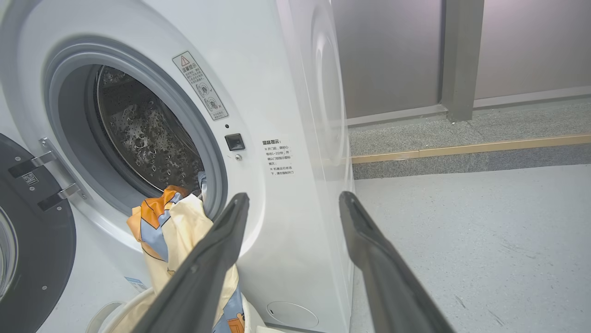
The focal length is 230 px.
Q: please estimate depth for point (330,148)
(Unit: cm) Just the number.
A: 38.1
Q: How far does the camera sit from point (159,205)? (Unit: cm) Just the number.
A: 40.1
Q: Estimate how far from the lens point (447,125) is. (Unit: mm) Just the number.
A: 998
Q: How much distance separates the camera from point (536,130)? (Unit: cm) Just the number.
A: 80.4
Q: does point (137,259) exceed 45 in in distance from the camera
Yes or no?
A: No.
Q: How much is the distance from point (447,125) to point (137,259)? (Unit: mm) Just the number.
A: 1217
